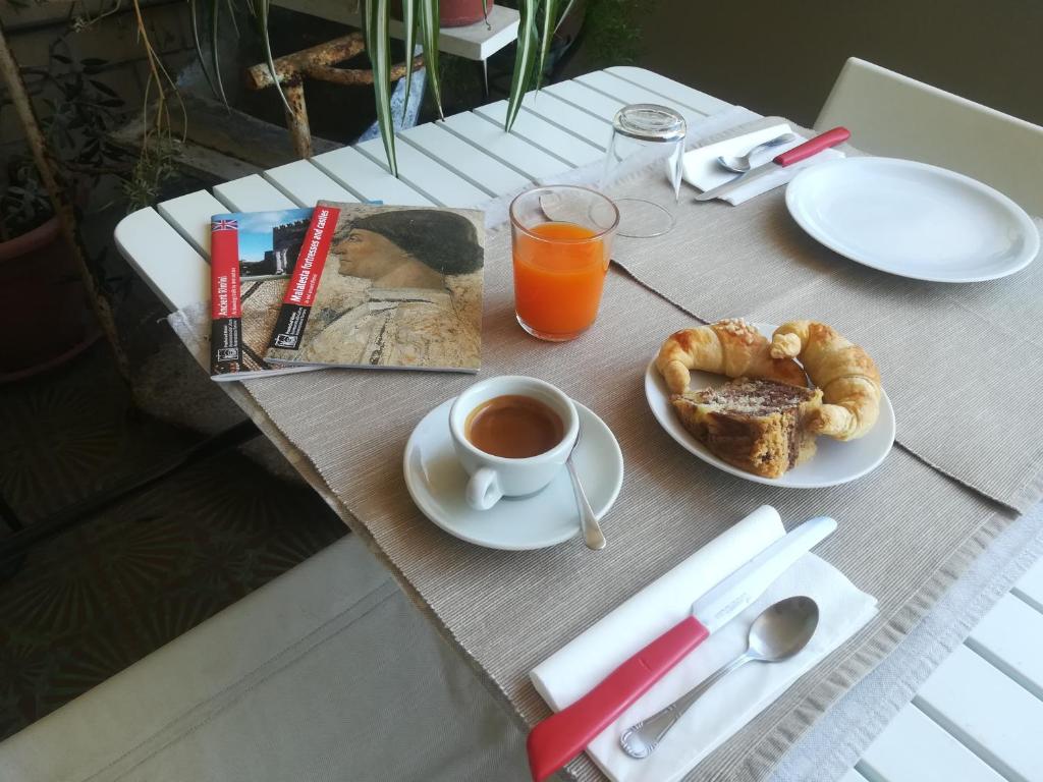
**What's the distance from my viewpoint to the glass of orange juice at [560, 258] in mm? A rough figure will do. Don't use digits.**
six hundred forty-three millimetres

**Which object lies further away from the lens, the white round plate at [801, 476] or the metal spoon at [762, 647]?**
the white round plate

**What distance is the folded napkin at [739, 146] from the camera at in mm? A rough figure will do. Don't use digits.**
nine hundred three millimetres

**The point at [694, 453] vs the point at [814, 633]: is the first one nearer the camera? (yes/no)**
no

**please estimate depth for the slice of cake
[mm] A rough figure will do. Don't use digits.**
five hundred fifty-five millimetres

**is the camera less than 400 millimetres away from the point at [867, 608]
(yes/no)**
no

